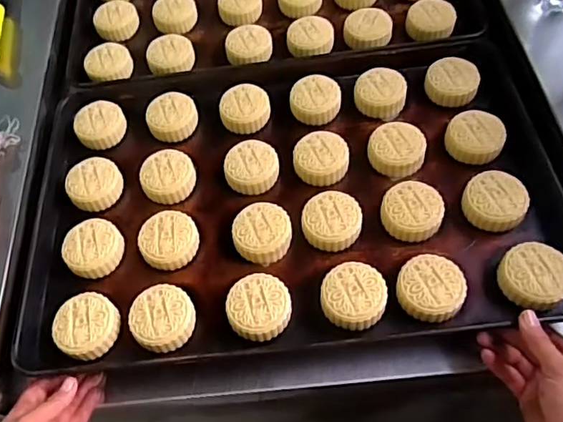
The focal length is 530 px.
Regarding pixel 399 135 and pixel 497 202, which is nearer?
pixel 497 202

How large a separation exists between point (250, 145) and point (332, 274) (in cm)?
20.1

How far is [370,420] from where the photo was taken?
1278mm

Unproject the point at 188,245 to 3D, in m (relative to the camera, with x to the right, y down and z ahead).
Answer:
(-0.105, 0.039, 0.591)

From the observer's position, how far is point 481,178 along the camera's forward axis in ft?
1.970

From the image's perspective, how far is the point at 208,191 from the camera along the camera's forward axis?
65.9 centimetres

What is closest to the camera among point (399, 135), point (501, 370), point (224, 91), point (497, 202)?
point (501, 370)

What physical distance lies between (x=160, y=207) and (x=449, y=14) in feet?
1.561

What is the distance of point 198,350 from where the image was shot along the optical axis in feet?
1.811

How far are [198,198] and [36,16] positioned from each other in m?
0.429

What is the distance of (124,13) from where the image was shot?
79.9 cm

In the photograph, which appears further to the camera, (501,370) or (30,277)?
(30,277)

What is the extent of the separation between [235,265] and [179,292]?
76 mm

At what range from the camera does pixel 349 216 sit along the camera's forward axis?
58.6 centimetres

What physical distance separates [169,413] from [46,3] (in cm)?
94.7

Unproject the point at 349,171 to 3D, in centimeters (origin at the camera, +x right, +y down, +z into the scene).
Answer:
(8.5, -5.0, 66.2)

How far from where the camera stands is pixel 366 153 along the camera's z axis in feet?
2.169

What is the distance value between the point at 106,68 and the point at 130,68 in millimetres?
35

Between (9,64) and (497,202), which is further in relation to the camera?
(9,64)

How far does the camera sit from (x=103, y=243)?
58.8 centimetres

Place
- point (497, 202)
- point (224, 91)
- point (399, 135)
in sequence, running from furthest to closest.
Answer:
point (224, 91) > point (399, 135) > point (497, 202)

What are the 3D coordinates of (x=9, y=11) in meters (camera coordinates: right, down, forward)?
(-0.431, -0.316, 0.818)

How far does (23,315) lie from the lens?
0.558 m
